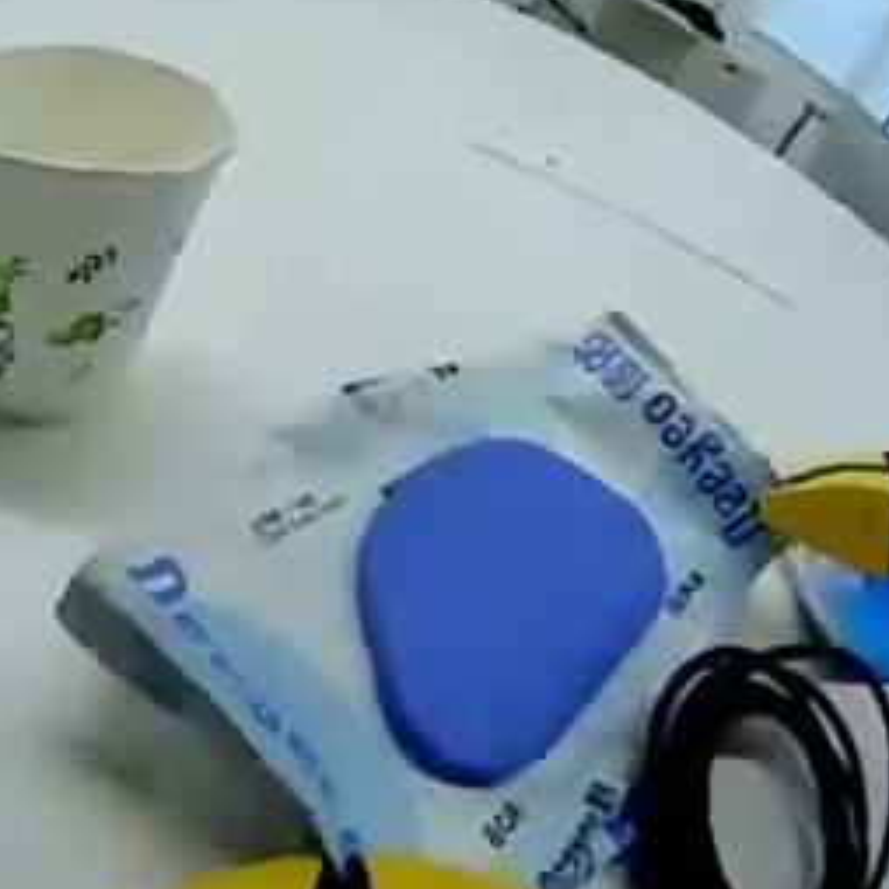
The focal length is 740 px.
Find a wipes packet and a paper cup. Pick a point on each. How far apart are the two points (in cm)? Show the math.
Wipes packet: pixel (218, 607), depth ~ 13.6 cm
Paper cup: pixel (36, 299), depth ~ 14.3 cm
Difference in the image plane ~ 7.7 cm
Depth difference = 14.3 - 13.6 = 0.7 cm
Distance = sqrt(difference in the image plane**2 + depth difference**2) = sqrt(7.7**2 + 0.7**2) = 7.7 cm
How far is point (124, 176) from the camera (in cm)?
12.2
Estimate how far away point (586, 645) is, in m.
0.17
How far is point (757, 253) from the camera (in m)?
0.50
